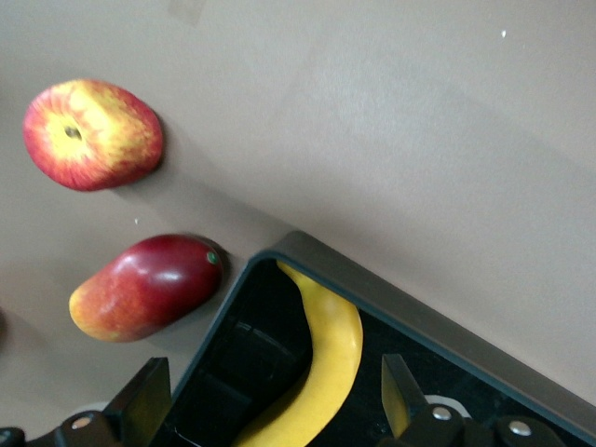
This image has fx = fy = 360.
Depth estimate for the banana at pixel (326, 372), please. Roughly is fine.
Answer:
about 25 cm
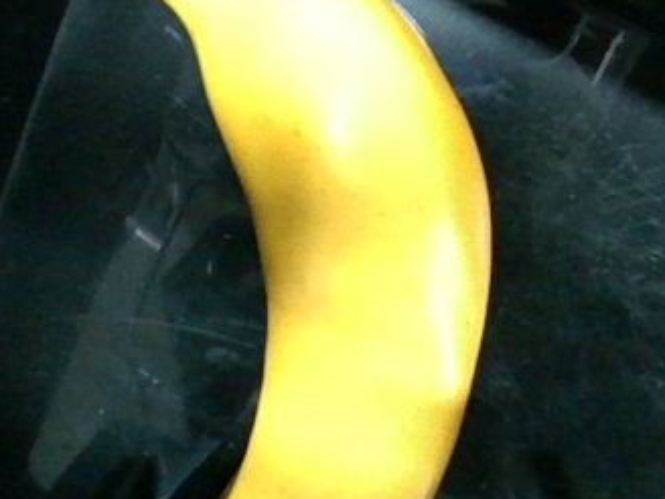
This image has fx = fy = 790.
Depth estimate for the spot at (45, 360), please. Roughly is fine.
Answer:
about 17 cm
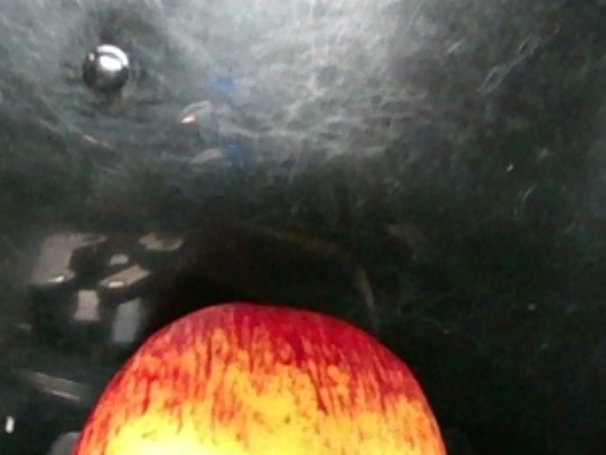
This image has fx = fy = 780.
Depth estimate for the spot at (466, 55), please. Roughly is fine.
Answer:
about 16 cm
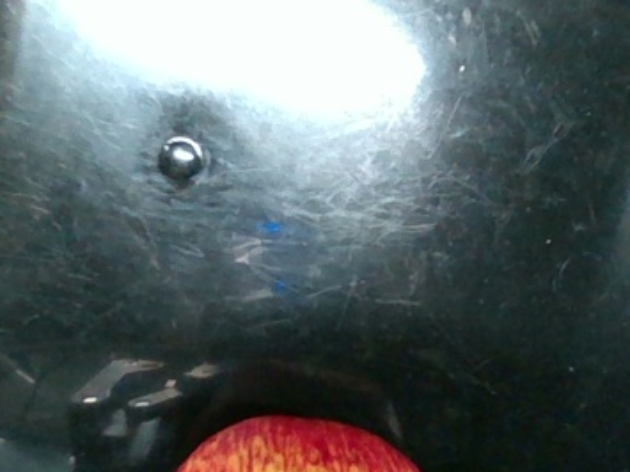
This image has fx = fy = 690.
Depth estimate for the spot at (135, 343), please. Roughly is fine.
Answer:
about 16 cm
